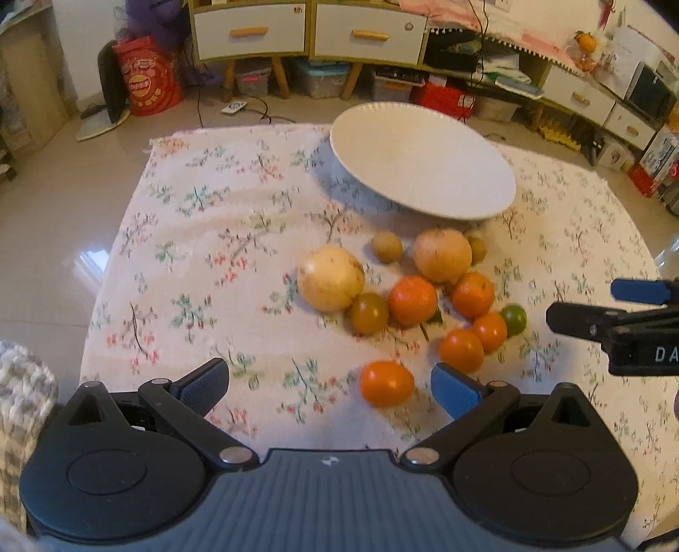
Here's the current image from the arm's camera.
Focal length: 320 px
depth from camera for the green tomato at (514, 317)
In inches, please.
about 9.2 inches
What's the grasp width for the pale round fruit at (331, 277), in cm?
about 4.8 centimetres
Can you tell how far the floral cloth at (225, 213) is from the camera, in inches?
about 11.2 inches
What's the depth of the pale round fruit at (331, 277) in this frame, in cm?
about 22.5 centimetres
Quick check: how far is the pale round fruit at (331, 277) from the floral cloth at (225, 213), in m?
about 0.133 metres
